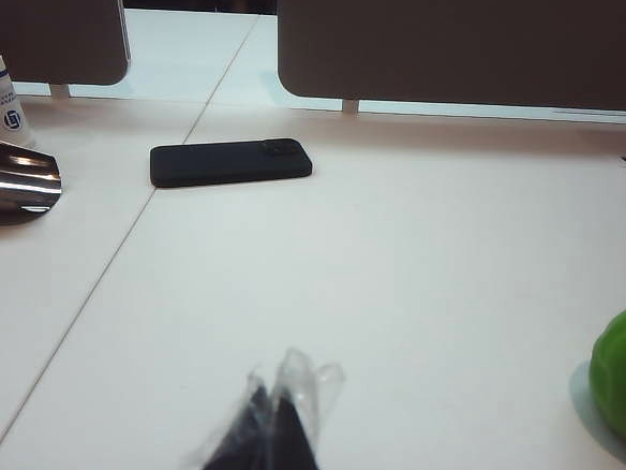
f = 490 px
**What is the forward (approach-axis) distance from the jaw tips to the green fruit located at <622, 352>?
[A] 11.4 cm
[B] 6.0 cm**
A

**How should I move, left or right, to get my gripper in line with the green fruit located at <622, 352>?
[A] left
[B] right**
B

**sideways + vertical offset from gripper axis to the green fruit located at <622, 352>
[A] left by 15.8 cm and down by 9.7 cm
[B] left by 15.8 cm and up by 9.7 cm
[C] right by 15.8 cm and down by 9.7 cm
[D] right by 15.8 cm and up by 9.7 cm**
C

